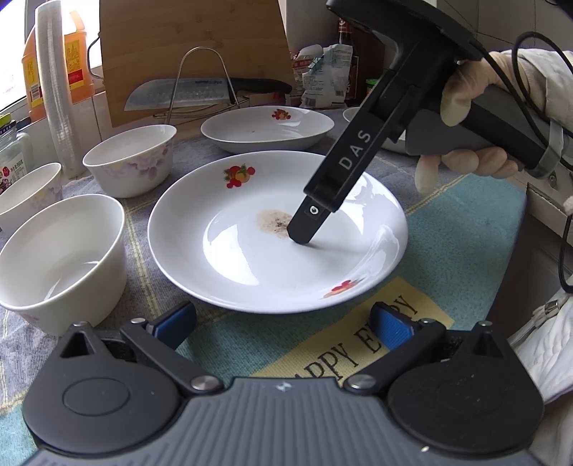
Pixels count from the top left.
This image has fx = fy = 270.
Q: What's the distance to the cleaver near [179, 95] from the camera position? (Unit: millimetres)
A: Around 346 mm.
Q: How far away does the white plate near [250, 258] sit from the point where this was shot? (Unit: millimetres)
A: Around 173 mm.
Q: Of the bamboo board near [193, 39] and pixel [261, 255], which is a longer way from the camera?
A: The bamboo board near [193, 39].
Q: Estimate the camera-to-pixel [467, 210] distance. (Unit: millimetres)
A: Around 244 mm.
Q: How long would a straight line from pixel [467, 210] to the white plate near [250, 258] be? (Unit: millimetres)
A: Around 237 mm.
